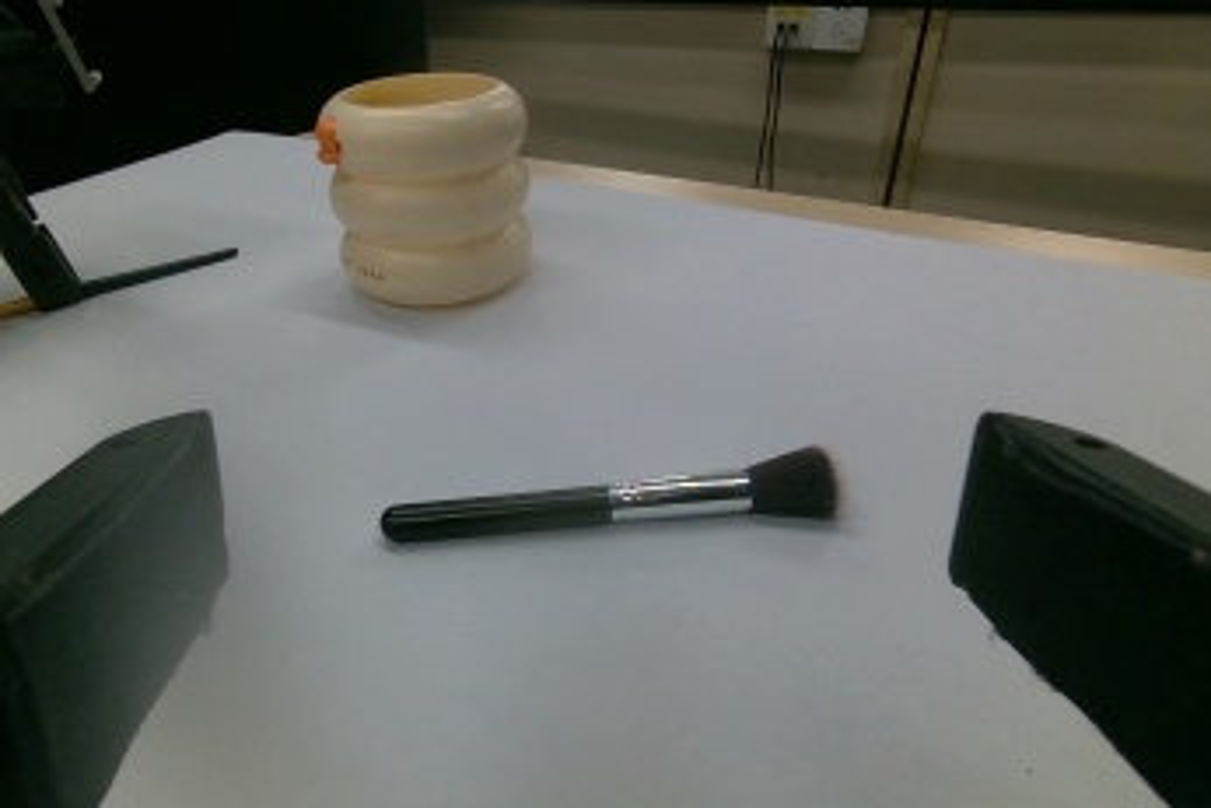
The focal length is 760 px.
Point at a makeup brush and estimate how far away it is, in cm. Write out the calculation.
Location: (789, 484)
Opposite edges: (389, 507), (836, 483)
Apparent size = √((836 - 389)² + (507 - 483)²) = 448 px
Physical size ≈ 14.4 cm
Depth = focal length × physical size / apparent size = 760 × 14.4 / 448 = 24.4 cm
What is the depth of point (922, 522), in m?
0.243
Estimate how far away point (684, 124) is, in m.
1.591
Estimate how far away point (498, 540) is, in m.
0.247
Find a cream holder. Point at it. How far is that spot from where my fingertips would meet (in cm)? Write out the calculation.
Where the fingertips would meet: pixel (576, 444), depth ≈ 11.2 cm
Cream holder: pixel (421, 134), depth ≈ 33.5 cm
Forward = object depth - fingertip depth = 33.5 - 11.2 = 22.3 cm
Right of the fingertips ≈ -5.0 cm
Down from the fingertips ≈ -12.0 cm
Total distance = √(forward² + right² + down²) = √(22.3² + (-5.0)² + (-12.0)²) = 25.8 cm
